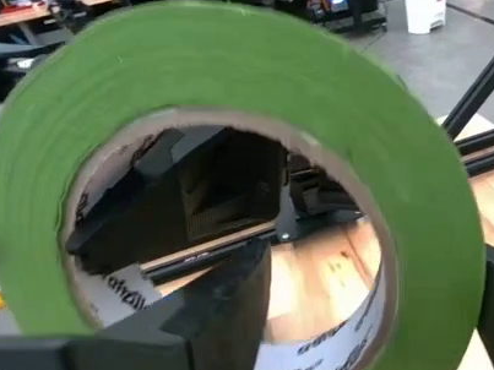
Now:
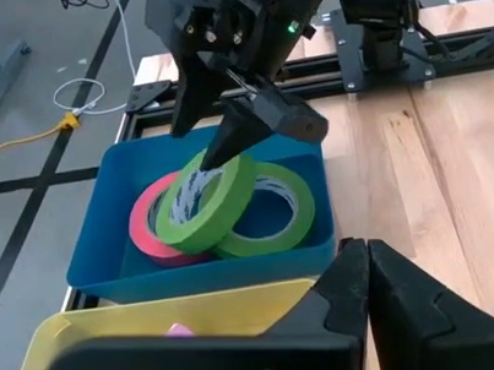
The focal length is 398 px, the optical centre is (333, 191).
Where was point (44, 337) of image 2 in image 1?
out of view
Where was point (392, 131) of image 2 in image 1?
[334, 276]
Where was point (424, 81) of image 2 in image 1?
[356, 219]
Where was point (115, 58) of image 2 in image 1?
hidden
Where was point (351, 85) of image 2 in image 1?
[285, 235]
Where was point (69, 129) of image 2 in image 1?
out of view
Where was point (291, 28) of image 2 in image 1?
moved
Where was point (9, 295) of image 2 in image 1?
out of view
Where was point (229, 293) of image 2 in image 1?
out of view
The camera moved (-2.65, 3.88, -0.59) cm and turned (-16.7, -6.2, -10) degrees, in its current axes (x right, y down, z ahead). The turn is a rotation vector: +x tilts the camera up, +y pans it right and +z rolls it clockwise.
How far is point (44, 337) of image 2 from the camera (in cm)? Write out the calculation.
Match in image 1: out of view, so can't triangulate
Depth ≈ 33.7 cm
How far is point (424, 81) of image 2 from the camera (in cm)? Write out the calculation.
Match in image 1: (356, 219)
Lens distortion: small
Without the rotation = (356, 219) rotated by (16.7, 6.2, 10) degrees = (406, 109)
Shift in y = 109 - 81 = 28 px
Pixels from centre = 109 - 191 = -82 px
Depth = (focal length × move down - pixels from centre × move ahead) / shift = (398 × 3.88 - (-82) × (-0.59)) / 28 = (1544.24 - 48.38) / 28 = 1495.86 / 28 = 53.4 cm
